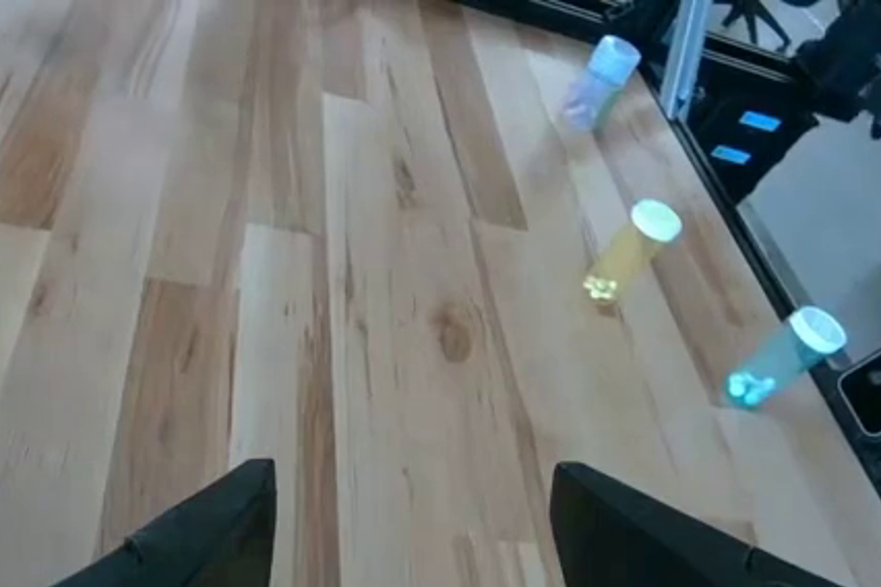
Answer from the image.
<question>Compute the lateral displacement of the white cap at 813,323 from the center of the fingertips. Report lengths in cm.</question>
<answer>Right by 22.2 cm.</answer>
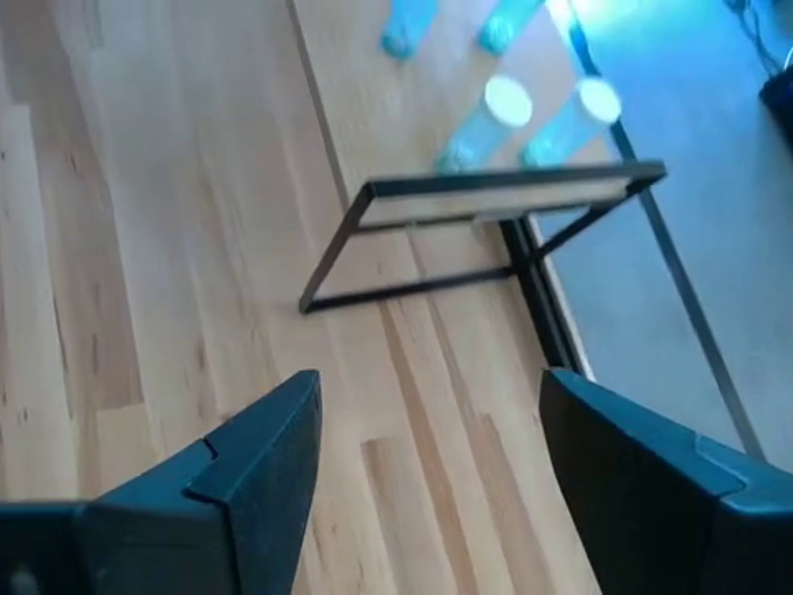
<question>Compute the lateral displacement of the white cap at 508,101 from the center of the fingertips. Report lengths in cm.</question>
<answer>Right by 4.6 cm.</answer>
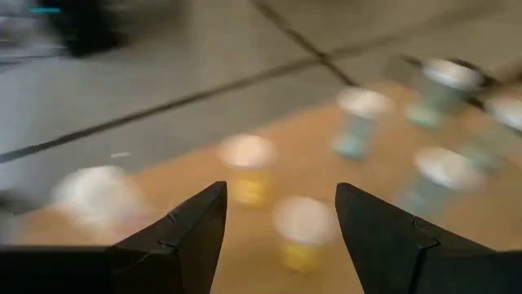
<question>Compute the lateral displacement of the pale bluish bottle at 364,105 from the center of the fingertips. Report lengths in cm.</question>
<answer>Right by 7.1 cm.</answer>
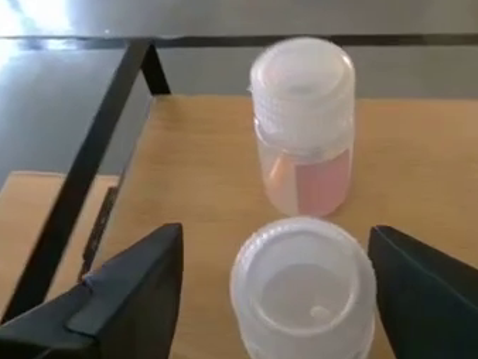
<question>Compute the lateral displacement of the bottle at 301,74 from the center of the fingertips. Report lengths in cm.</question>
<answer>Right by 0.8 cm.</answer>
